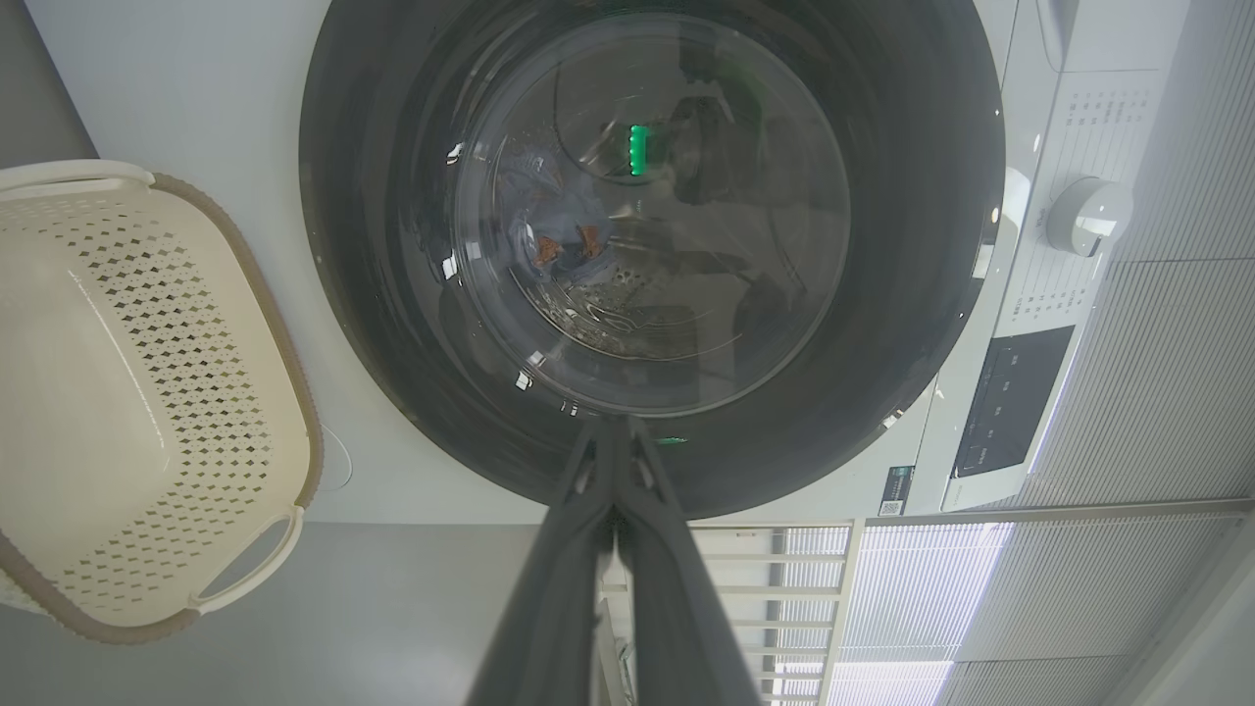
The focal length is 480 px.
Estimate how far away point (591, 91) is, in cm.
32.6
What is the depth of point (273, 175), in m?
0.359
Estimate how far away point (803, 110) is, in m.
0.315
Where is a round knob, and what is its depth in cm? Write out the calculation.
Position in the image: (1091, 212)
Edge pixels: (1077, 254), (1102, 179)
Size in the image = sqrt((1102 - 1077)^2 + (254 - 179)^2) = 79 px
Physical size: about 5.5 cm
Distance from the camera = focal length * physical size / size in the image = 480 * 5.5 / 79 = 33.4 cm
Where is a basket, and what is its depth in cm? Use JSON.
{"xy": [163, 439], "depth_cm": 42.8}
